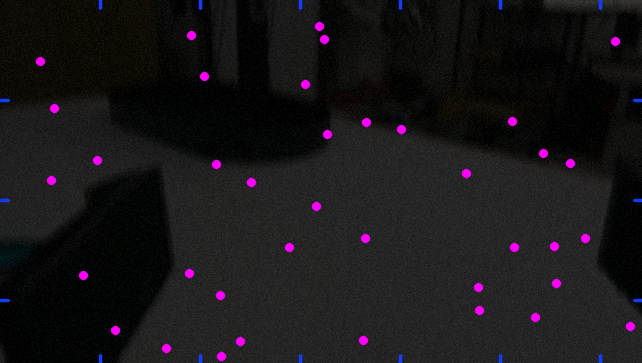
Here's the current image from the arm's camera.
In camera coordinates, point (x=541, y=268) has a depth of 10 inches.
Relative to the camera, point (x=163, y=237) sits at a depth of 4 inches.
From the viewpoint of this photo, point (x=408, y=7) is 124 inches away.
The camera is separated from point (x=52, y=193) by 13 inches.
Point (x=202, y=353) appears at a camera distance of 7 inches.
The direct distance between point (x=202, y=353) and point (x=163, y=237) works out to 4 inches.
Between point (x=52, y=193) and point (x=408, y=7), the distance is 126 inches.
